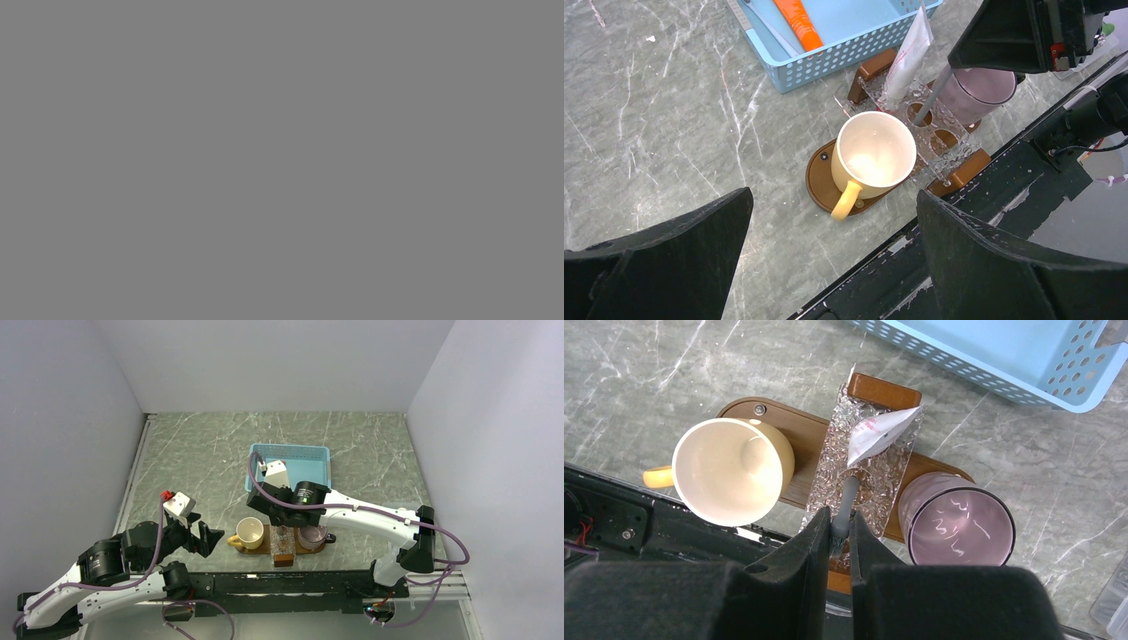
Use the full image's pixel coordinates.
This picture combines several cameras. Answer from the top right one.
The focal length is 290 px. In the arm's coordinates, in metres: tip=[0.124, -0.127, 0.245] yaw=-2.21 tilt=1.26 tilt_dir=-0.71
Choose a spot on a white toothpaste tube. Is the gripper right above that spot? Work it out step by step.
White toothpaste tube: at (910, 55)
Where the gripper would land: (802, 240)
Error right in the image ≈ 0.091 m
Error up in the image ≈ 0.174 m
Image right, in the arm's axes = (cos(yaw), sin(yaw)) = (cos(-2.21), sin(-2.21)) = (-0.597, -0.803)
Image up, in the arm's axes = (-sin(yaw), cos(yaw)) = (0.803, -0.597)
Move = error right × image right + error up × image up = 0.091 × (-0.597, -0.803) + 0.174 × (0.803, -0.597) = (0.085, -0.177) m
Target = tip + move = (0.124, -0.127) + (0.085, -0.177) = (0.209, -0.304) m
Length of the move = √(0.085² + (-0.177)²) = 0.196 m
Lined up (within 0.02 m)? 0.196 ≥ 0.02, so no
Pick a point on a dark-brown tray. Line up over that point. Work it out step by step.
Dark-brown tray: at (818, 178)
Where the gripper would land: (802, 240)
Error right in the image ≈ 0.014 m
Error up in the image ≈ 0.074 m
Image right, in the arm's axes = (cos(yaw), sin(yaw)) = (cos(-2.21), sin(-2.21)) = (-0.597, -0.803)
Image up, in the arm's axes = (-sin(yaw), cos(yaw)) = (0.803, -0.597)
Move = error right × image right + error up × image up = 0.014 × (-0.597, -0.803) + 0.074 × (0.803, -0.597) = (0.051, -0.055) m
Target = tip + move = (0.124, -0.127) + (0.051, -0.055) = (0.175, -0.182) m
Length of the move = √(0.051² + (-0.055)²) = 0.075 m
Already lined up (within 0.02 m)? 0.075 ≥ 0.02, so no
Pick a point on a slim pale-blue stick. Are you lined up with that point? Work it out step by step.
Slim pale-blue stick: at (770, 28)
Where the gripper would land: (802, 240)
Error right in the image ≈ -0.074 m
Error up in the image ≈ 0.323 m
Image right, in the arm's axes = (cos(yaw), sin(yaw)) = (cos(-2.21), sin(-2.21)) = (-0.597, -0.803)
Image up, in the arm's axes = (-sin(yaw), cos(yaw)) = (0.803, -0.597)
Move = error right × image right + error up × image up = -0.074 × (-0.597, -0.803) + 0.323 × (0.803, -0.597) = (0.304, -0.133) m
Target = tip + move = (0.124, -0.127) + (0.304, -0.133) = (0.428, -0.260) m
Length of the move = √(0.304² + (-0.133)²) = 0.332 m
Lined up (within 0.02 m)? 0.332 ≥ 0.02, so no
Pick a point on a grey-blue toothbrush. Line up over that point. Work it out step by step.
Grey-blue toothbrush: at (930, 99)
Where the gripper would land: (802, 240)
Error right in the image ≈ 0.130 m
Error up in the image ≈ 0.150 m
Image right, in the arm's axes = (cos(yaw), sin(yaw)) = (cos(-2.21), sin(-2.21)) = (-0.597, -0.803)
Image up, in the arm's axes = (-sin(yaw), cos(yaw)) = (0.803, -0.597)
Move = error right × image right + error up × image up = 0.130 × (-0.597, -0.803) + 0.150 × (0.803, -0.597) = (0.043, -0.194) m
Target = tip + move = (0.124, -0.127) + (0.043, -0.194) = (0.167, -0.321) m
Length of the move = √(0.043² + (-0.194)²) = 0.199 m
Already lined up (within 0.02 m)? 0.199 ≥ 0.02, so no
